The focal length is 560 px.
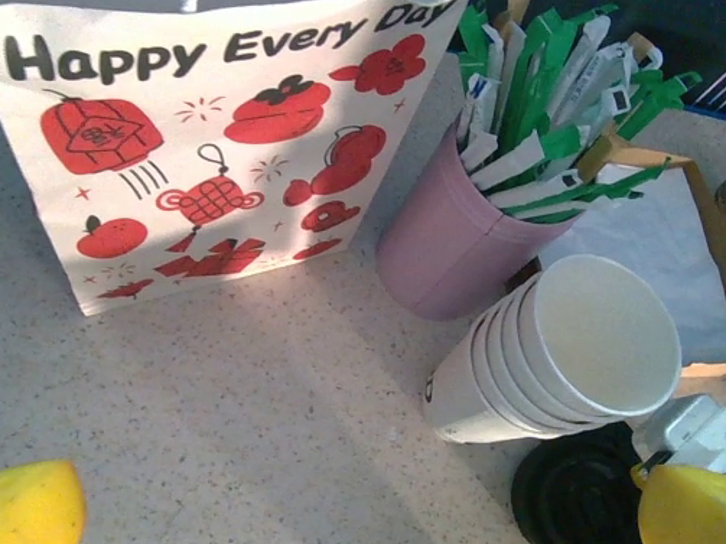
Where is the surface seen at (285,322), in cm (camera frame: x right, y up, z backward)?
(-6.0, -3.9, -43.3)

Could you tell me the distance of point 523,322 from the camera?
0.956 feet

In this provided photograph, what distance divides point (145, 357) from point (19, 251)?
0.395 feet

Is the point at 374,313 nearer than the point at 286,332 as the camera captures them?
No

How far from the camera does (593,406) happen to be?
26.7 centimetres

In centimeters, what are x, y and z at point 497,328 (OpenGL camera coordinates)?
(7.5, -3.2, -31.5)

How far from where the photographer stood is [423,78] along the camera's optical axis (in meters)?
0.308

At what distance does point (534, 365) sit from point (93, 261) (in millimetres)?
253

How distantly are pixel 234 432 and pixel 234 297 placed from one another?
102 mm

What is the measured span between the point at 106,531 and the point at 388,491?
7.38 inches

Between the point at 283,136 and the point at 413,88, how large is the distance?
3.02 inches

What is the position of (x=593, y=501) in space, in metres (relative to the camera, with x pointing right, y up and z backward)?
(0.170, -0.169, -0.410)

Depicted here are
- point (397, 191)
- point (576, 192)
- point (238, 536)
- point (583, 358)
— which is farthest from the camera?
point (397, 191)

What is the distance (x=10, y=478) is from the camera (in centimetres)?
8.0

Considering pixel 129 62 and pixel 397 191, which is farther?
pixel 397 191

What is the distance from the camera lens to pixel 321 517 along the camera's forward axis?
14.82 inches

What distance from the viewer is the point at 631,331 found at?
32.0 cm

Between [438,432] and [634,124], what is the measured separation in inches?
9.70

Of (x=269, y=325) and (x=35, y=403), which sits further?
(x=269, y=325)

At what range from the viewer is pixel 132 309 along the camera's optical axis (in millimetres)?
403

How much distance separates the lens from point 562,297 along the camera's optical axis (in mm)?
321

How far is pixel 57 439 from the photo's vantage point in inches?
13.88

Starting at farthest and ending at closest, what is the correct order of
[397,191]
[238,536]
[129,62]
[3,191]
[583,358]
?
[397,191], [3,191], [238,536], [583,358], [129,62]
